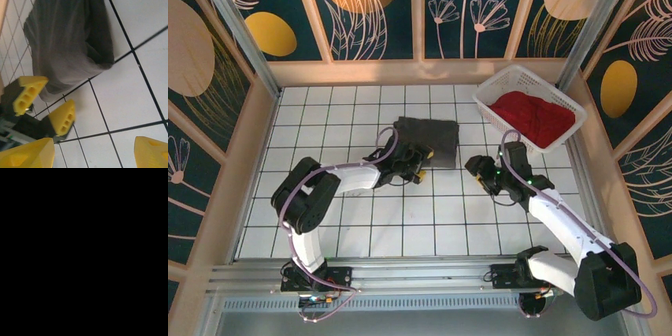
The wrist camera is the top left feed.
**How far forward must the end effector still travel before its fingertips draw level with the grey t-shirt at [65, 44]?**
about 13.6 cm

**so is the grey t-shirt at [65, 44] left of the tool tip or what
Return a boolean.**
true

